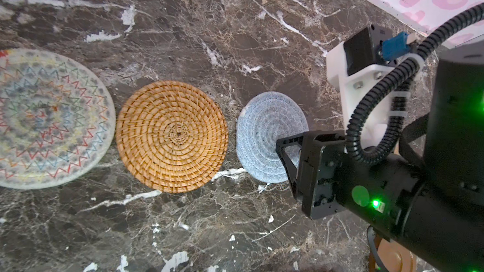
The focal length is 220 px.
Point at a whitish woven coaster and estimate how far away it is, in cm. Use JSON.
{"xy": [30, 117], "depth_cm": 17.3}
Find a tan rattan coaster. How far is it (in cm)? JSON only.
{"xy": [172, 136], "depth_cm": 22.1}
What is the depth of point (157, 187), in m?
0.21
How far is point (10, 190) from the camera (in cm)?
16.9
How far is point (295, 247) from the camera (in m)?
0.28
